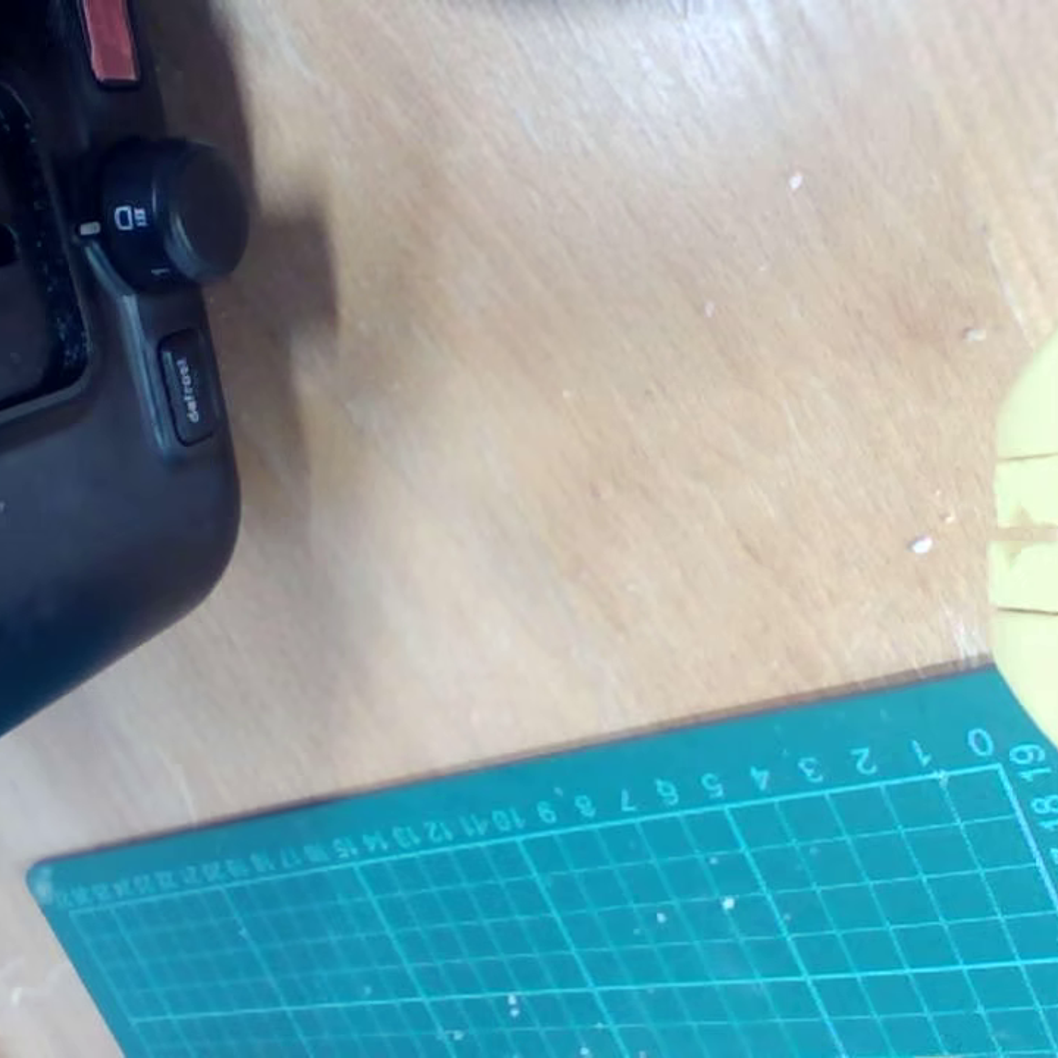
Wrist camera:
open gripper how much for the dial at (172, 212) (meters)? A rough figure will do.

It's about 0.04 meters across.

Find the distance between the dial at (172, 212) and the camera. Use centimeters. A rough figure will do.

Close to 26 centimeters.

